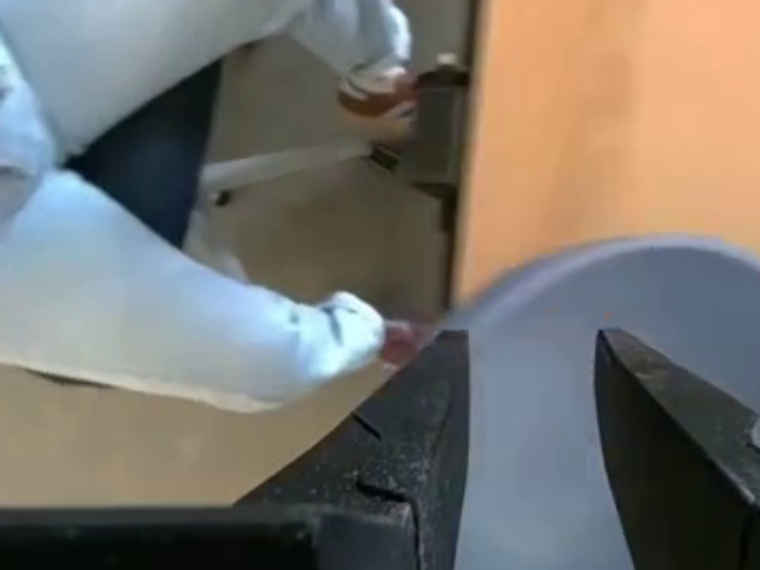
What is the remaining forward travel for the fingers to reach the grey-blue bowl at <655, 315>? about 0.073 metres
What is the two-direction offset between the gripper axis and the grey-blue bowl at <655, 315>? right: 0.035 metres and down: 0.026 metres
